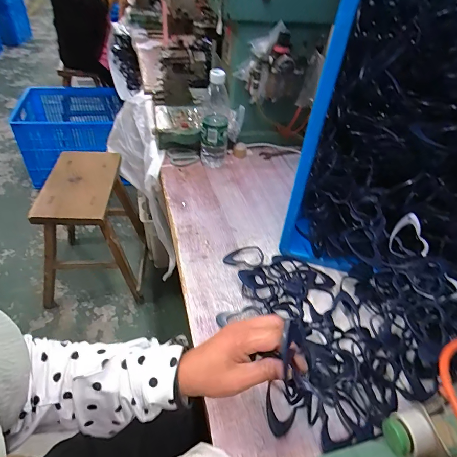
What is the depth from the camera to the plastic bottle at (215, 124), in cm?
82.5
